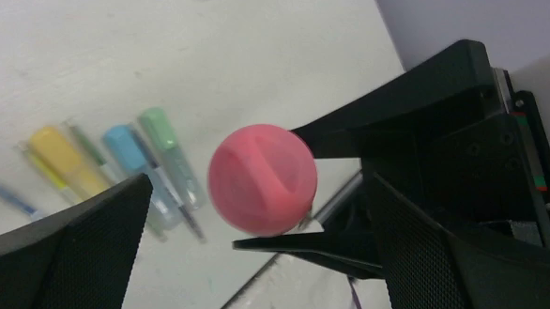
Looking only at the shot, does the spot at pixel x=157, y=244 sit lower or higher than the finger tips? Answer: lower
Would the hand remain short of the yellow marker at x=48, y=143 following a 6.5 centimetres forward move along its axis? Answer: yep
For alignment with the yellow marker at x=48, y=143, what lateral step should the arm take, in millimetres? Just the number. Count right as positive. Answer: -186
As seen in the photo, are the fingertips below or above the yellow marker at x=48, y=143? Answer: below
